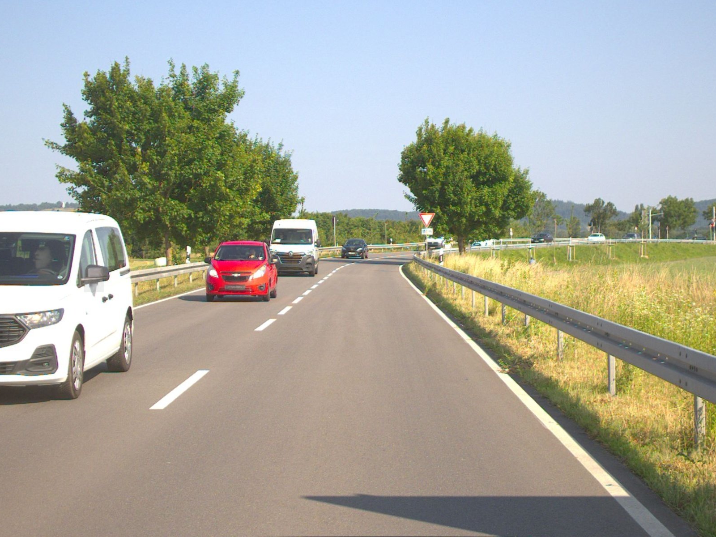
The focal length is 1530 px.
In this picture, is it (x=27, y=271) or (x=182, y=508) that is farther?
(x=27, y=271)

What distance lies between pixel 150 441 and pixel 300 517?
11.1 ft

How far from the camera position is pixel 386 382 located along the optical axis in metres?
16.4

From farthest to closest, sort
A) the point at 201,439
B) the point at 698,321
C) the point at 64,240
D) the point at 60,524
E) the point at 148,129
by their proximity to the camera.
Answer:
the point at 148,129
the point at 698,321
the point at 64,240
the point at 201,439
the point at 60,524

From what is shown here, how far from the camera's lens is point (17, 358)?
585 inches

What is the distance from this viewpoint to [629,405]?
1367cm

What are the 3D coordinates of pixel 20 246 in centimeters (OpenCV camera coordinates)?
(-372, -24, 1695)

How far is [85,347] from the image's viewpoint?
14.8 metres

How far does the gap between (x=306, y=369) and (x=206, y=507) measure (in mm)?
9397

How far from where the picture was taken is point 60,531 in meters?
8.04

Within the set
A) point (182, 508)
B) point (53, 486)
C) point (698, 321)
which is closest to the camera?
point (182, 508)

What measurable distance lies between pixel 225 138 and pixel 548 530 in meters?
61.7

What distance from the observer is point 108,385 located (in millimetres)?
15425

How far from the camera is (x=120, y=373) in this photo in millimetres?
17173

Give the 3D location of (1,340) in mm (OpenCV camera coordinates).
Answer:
(-3413, 689, 14721)

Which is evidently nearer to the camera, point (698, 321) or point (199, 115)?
point (698, 321)

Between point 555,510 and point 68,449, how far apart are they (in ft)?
13.2

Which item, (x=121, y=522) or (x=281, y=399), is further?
(x=281, y=399)

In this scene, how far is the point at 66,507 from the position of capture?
349 inches

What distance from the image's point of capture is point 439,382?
1646 cm

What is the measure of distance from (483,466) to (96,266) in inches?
258

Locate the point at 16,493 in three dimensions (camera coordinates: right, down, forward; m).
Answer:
(-2.04, 1.34, 9.21)

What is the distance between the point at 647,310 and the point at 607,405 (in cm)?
851
